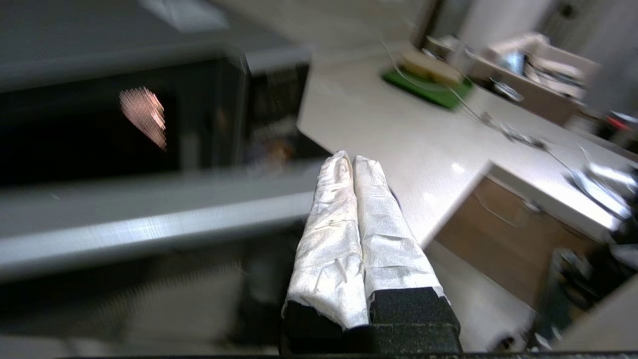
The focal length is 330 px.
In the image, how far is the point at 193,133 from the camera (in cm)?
31.6

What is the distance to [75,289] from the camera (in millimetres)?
327

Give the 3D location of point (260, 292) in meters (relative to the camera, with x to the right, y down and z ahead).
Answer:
(-0.073, 0.133, 0.394)

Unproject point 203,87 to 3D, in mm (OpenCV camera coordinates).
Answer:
(-104, -85, 285)

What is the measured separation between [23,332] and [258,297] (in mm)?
221

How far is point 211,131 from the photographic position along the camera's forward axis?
32.6 cm

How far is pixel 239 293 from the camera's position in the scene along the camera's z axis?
0.39m

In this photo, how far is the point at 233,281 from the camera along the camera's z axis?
0.39m

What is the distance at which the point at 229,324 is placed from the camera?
0.36 m

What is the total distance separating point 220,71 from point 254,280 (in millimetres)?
249

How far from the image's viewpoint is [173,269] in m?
0.38

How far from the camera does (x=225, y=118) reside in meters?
0.31

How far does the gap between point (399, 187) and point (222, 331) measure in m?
0.44

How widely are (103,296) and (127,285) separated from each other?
24mm

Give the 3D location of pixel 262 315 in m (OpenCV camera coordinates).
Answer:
(-0.068, 0.153, 0.375)

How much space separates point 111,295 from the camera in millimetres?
340

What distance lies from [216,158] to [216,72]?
10.2cm
